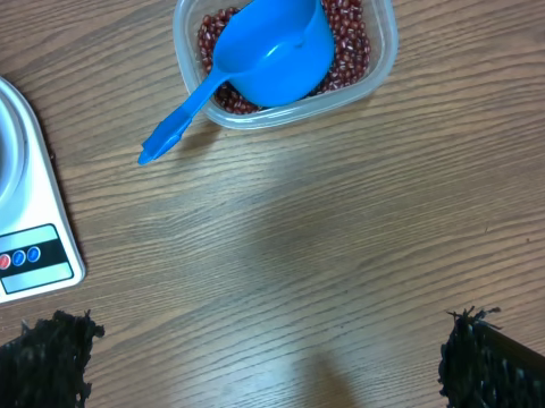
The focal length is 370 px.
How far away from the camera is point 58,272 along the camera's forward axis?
339 millimetres

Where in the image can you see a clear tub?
(383, 51)

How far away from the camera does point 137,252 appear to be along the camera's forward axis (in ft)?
1.16

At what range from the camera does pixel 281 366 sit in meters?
0.37

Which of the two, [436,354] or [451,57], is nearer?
[451,57]

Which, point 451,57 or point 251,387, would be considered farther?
point 251,387

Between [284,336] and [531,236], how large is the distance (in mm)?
261

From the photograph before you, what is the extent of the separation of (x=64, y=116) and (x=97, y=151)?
0.04 m

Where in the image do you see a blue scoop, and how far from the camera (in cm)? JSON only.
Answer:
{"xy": [275, 51], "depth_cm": 24.0}

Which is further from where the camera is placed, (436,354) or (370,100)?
(436,354)

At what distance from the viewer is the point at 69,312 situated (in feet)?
1.18

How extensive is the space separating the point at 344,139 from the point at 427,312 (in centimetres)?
18.8

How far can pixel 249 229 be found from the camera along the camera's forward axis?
35.4 cm

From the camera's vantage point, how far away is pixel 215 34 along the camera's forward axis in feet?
0.97

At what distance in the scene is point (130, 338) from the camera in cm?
36.2

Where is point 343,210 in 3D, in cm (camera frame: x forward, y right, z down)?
(35.2, 6.8, 0.6)

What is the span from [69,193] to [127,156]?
0.07 m

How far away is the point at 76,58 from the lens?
33.6 cm

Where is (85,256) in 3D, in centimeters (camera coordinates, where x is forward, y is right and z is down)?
(35.4, -18.0, 5.1)
